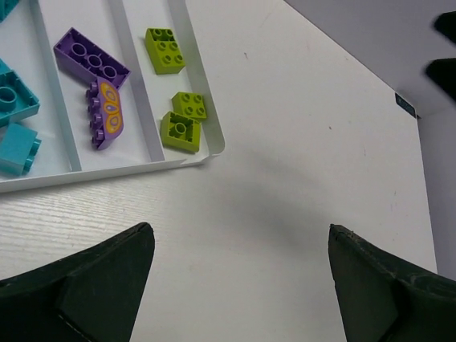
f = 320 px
Must the jaws be moved left so they line up with the purple brick @ (79, 56)?
Options: Yes | No
Yes
Straight-line distance, gripper fingertips to the studs-up yellow-green brick @ (166, 58)?
Options: 145 millimeters | 296 millimeters | 71 millimeters
296 millimeters
Tell me how far into the scene the purple brick @ (79, 56) sits, measured from the camera.
Options: 193 millimeters | 298 millimeters
298 millimeters
